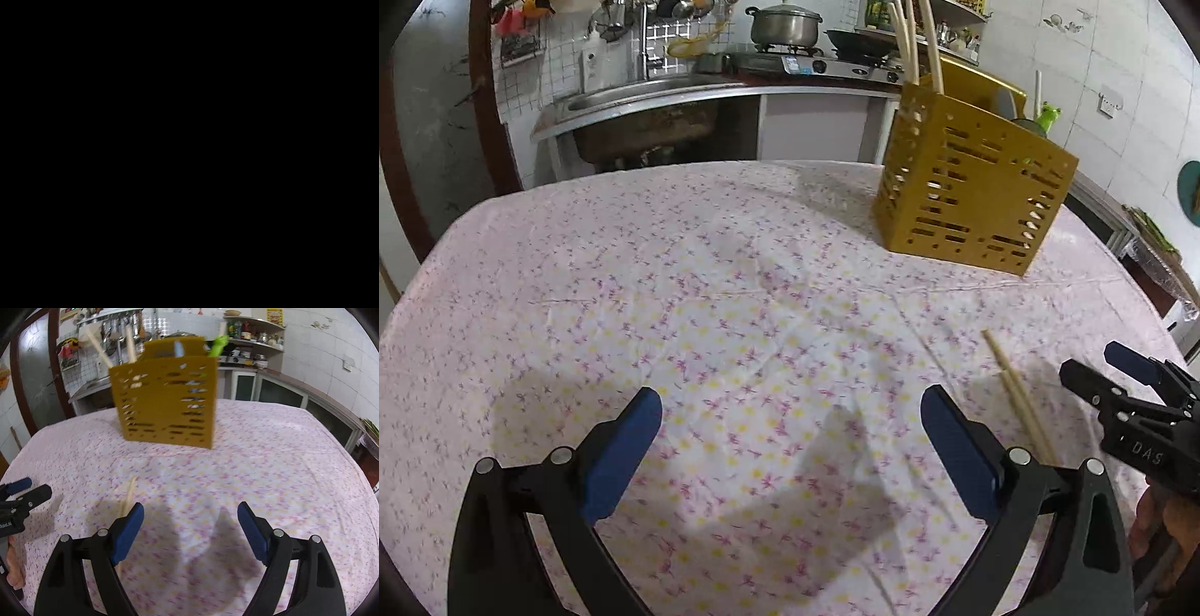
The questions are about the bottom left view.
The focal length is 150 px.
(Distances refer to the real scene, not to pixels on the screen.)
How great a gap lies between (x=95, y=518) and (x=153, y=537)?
7.3 centimetres

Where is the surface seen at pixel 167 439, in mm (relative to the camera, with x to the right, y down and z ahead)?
(-34, -36, 221)

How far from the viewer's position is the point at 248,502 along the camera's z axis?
5.71 inches

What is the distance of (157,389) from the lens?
0.167 m

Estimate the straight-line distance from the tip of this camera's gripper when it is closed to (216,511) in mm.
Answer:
30

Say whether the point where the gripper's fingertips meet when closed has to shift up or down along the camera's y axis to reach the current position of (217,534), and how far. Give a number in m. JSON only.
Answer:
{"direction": "down", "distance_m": 0.030}

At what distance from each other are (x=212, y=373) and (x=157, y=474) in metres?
0.139

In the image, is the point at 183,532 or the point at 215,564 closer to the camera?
the point at 215,564

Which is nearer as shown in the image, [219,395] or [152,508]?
[152,508]

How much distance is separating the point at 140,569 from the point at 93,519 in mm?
80

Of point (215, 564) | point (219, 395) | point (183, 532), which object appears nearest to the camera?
point (215, 564)

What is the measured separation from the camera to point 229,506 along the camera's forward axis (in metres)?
0.144

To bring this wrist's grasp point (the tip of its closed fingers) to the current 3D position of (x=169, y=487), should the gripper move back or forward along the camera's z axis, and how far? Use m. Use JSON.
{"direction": "forward", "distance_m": 0.035}

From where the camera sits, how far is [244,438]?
22.9 centimetres

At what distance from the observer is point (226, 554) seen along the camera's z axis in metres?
0.108

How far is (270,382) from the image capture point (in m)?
1.023

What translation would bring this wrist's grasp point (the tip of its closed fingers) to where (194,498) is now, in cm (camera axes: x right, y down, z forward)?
(0.4, 0.0, 2.4)

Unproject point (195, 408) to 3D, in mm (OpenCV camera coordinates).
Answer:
(7, -70, 179)

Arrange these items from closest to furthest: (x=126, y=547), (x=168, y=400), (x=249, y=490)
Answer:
(x=126, y=547) → (x=249, y=490) → (x=168, y=400)

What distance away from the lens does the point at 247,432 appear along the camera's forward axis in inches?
9.56

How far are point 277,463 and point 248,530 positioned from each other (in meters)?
0.139

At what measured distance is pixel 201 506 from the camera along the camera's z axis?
14.5 centimetres

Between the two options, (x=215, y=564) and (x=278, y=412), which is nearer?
(x=215, y=564)

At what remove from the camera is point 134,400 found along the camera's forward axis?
0.184 m

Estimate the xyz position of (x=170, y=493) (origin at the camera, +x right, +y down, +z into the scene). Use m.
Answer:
(-0.021, 0.033, 0.158)

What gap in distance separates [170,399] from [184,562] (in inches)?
7.21
